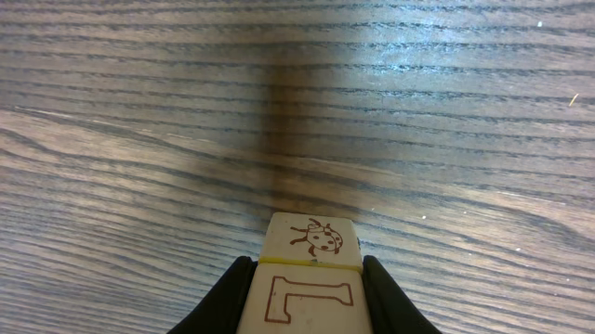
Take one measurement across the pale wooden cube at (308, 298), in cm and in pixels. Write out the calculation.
Physical size ≈ 2.9 cm
Edge pixels: (246, 298), (364, 298)
Apparent size = 364 - 246 = 118 px
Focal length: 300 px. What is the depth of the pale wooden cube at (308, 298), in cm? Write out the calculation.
Distance from the camera = focal length * physical size / apparent size = 300 * 2.9 / 118 = 7.4 cm
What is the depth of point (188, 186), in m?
0.11
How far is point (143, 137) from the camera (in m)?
0.11
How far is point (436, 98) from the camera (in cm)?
9.9
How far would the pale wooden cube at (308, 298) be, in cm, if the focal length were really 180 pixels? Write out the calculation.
Distance from the camera = focal length * physical size / apparent size = 180 * 2.9 / 118 = 4.4 cm
